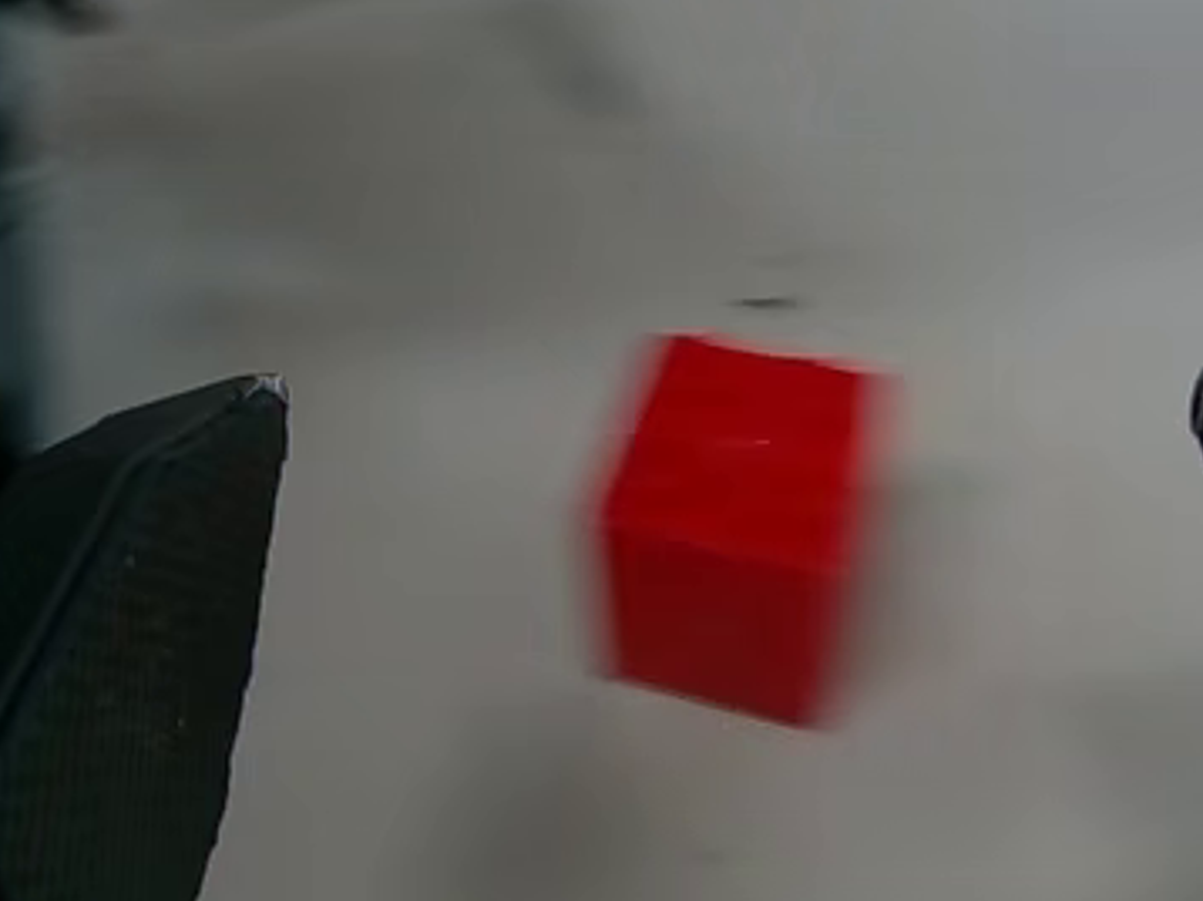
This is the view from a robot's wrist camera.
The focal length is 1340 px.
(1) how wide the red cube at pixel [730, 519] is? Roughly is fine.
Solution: 3 cm
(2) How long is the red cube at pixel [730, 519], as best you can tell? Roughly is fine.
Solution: 4 cm
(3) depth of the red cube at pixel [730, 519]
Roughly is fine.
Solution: 15 cm
